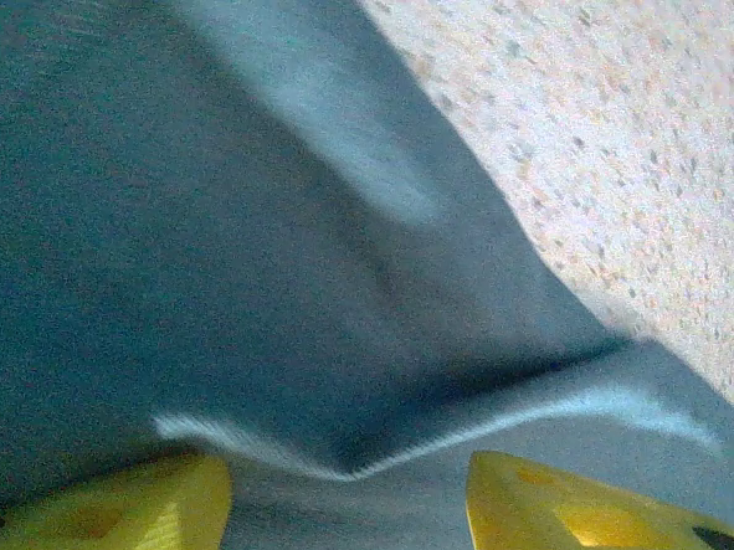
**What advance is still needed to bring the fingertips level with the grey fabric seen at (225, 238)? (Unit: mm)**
16 mm

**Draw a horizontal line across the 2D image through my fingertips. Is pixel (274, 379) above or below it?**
above

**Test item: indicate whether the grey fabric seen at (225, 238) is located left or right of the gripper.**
left

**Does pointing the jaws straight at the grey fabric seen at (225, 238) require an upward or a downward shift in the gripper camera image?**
up

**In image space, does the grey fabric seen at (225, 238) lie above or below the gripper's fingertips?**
above

